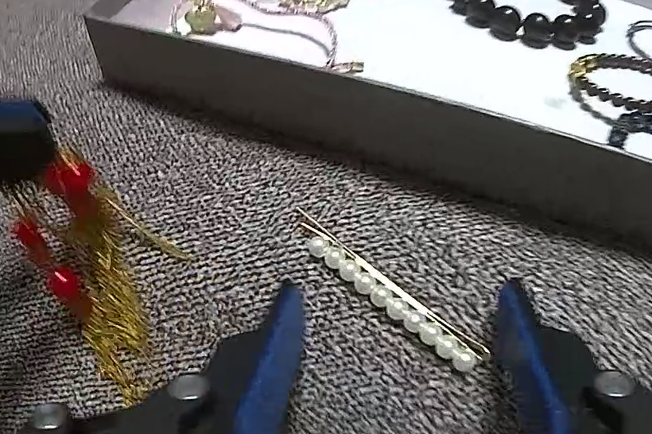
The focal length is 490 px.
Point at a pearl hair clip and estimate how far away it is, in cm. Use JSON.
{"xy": [448, 342], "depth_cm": 12.4}
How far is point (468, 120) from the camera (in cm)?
13.6
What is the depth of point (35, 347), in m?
0.126
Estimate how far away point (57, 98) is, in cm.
18.8
